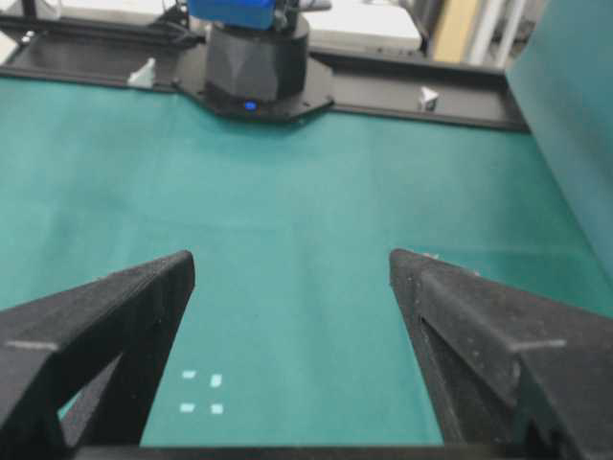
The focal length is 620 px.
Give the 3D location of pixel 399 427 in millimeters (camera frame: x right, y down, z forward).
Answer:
(68, 131, 436)

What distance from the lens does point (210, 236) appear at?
55.6 centimetres

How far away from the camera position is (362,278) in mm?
546

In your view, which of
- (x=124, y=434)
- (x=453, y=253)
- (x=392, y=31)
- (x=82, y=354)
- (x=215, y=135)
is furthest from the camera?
(x=392, y=31)

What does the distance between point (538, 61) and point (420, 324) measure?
0.75 m

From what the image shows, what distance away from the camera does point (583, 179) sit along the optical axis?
2.150 feet

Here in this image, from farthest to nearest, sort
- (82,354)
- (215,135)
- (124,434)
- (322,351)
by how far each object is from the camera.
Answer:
(215,135)
(322,351)
(124,434)
(82,354)

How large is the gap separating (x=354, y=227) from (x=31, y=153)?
32.1cm

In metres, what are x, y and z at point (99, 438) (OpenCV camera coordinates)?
(-0.038, 0.037, 0.116)

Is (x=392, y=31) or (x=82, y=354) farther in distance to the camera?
(x=392, y=31)

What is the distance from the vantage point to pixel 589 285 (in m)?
0.59

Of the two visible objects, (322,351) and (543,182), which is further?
(543,182)

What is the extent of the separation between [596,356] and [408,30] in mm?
1022

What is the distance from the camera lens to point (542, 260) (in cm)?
60.3

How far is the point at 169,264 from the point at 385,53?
957mm

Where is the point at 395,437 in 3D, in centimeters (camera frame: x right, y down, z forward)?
(6.4, 13.6, 43.0)

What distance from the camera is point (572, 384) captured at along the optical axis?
7.9 cm

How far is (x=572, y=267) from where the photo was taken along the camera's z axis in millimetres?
601

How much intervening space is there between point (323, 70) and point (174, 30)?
208mm

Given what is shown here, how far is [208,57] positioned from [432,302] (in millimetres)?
652

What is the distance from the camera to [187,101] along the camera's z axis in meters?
0.72

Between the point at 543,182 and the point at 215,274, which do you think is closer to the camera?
the point at 215,274

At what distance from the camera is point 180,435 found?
0.41 metres
